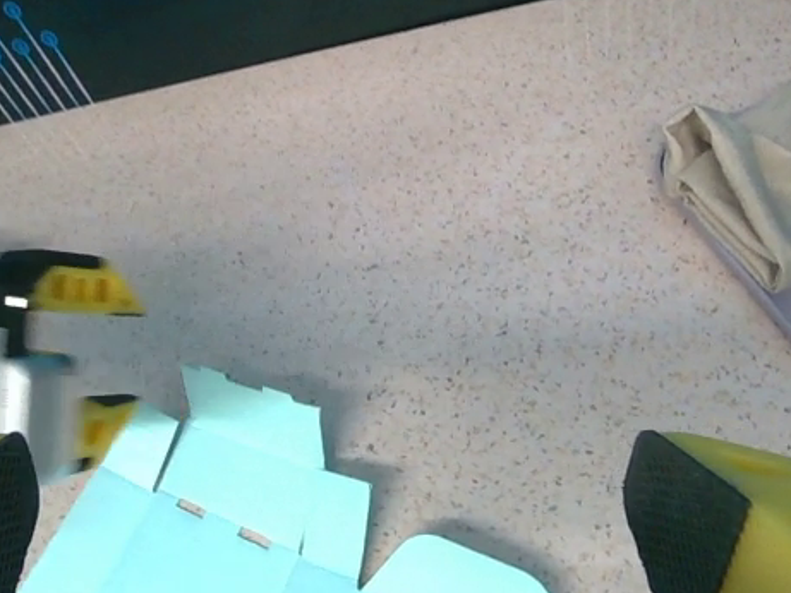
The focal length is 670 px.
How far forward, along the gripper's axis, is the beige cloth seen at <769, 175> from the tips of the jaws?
About 27.2cm.
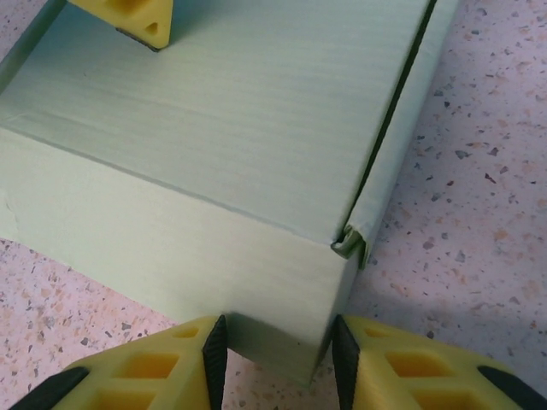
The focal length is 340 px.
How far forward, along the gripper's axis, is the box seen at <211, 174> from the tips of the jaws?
About 1.7cm.
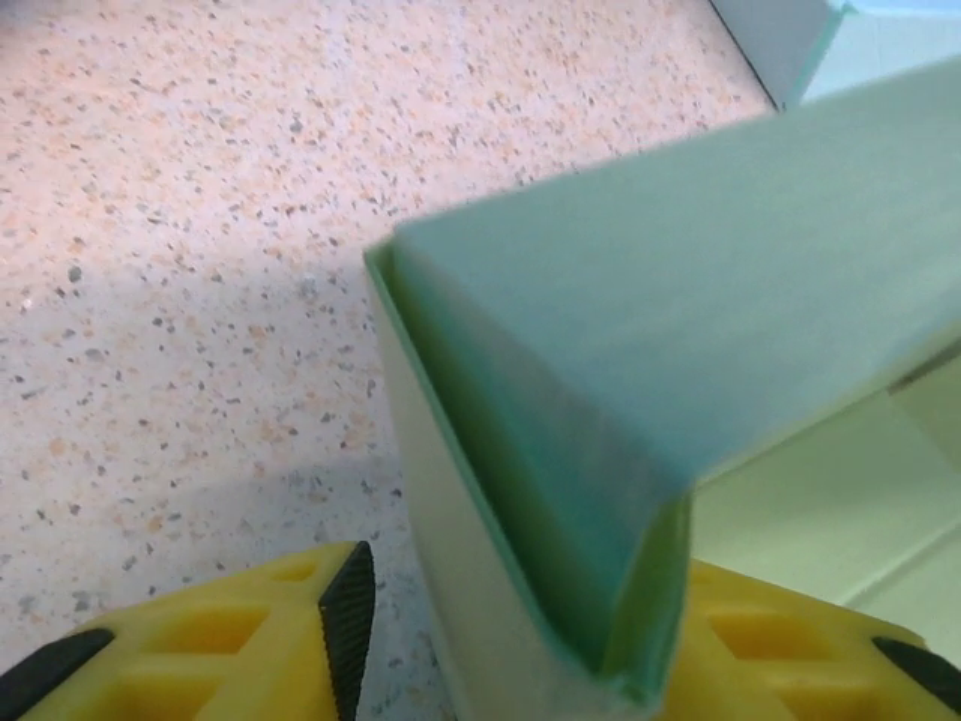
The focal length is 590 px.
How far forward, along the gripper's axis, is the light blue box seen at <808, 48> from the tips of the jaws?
About 18.3cm.
